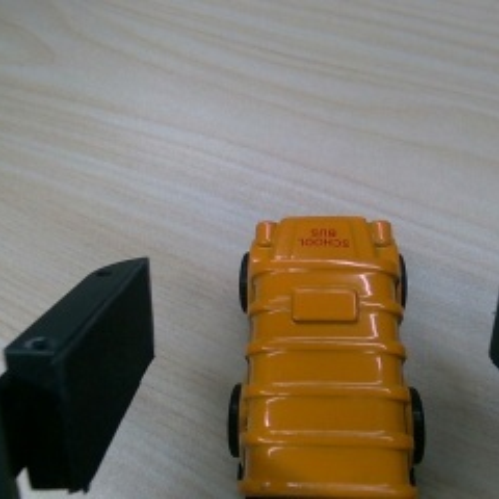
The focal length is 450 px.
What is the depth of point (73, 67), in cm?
16.7
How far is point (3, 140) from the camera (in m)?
0.154
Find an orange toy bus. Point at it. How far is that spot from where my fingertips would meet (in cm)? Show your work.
Where the fingertips would meet: at (313, 284), depth ≈ 11.2 cm
Orange toy bus: at (325, 427), depth ≈ 7.0 cm
Ahead = object depth − fingertip depth = 7.0 − 11.2 = -4.2 cm
Right of the fingertips ≈ -0.1 cm
Down from the fingertips ≈ 1.9 cm
Distance = √(ahead² + right² + down²) = √((-4.2)² + (-0.1)² + 1.9²) = 4.6 cm
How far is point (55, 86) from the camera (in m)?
0.164
